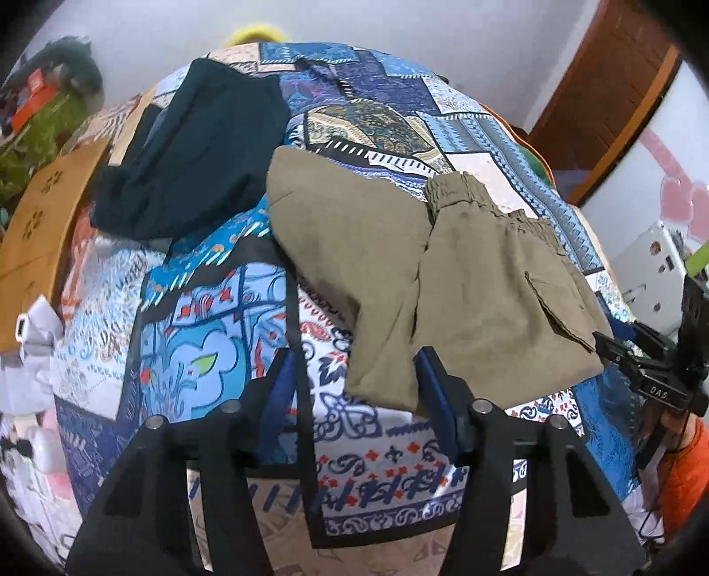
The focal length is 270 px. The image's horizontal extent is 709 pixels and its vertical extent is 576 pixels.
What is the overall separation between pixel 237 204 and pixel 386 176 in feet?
0.552

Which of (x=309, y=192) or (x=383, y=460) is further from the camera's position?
(x=309, y=192)

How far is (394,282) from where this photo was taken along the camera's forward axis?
0.462ft

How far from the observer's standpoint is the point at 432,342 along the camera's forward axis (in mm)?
123

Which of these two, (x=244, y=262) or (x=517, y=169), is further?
(x=517, y=169)

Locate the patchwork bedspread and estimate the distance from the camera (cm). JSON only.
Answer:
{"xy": [213, 328], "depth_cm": 14.3}

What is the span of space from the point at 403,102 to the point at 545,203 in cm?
35.8

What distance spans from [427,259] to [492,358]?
67 millimetres

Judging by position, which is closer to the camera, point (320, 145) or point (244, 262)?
point (244, 262)

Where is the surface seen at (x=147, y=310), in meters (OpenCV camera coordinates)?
(-0.208, 0.025, 0.214)

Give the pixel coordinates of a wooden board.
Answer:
(40,231)

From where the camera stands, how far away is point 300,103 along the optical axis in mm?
434

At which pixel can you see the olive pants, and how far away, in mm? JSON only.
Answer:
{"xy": [479, 284], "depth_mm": 140}

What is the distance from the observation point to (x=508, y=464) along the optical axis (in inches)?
1.96

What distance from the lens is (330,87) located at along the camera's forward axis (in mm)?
469

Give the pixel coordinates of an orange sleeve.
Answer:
[683,479]

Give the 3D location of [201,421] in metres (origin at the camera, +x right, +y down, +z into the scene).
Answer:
(-0.048, 0.043, 0.068)

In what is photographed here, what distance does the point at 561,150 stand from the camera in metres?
1.485

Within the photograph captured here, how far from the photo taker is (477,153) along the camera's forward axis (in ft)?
1.336

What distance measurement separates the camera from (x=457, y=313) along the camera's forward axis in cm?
13.1

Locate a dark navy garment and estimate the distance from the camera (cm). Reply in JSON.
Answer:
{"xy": [191, 146], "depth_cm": 27.5}
